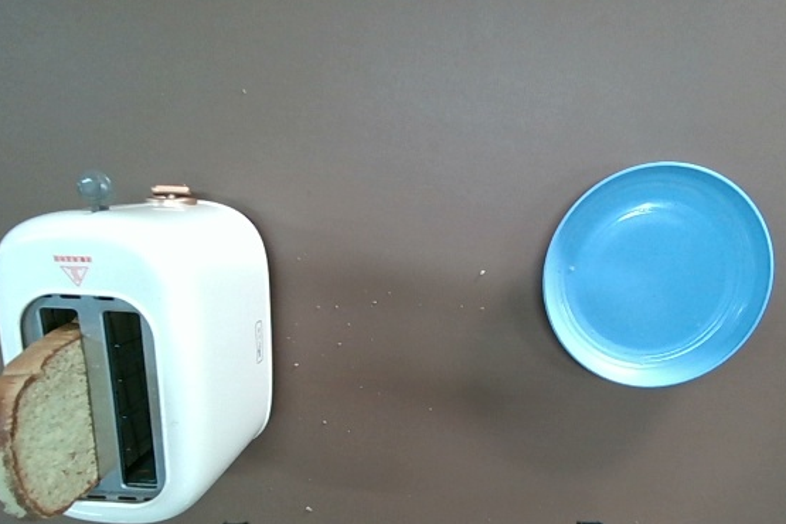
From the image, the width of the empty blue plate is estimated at 19.7 cm.
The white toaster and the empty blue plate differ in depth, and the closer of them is the white toaster.
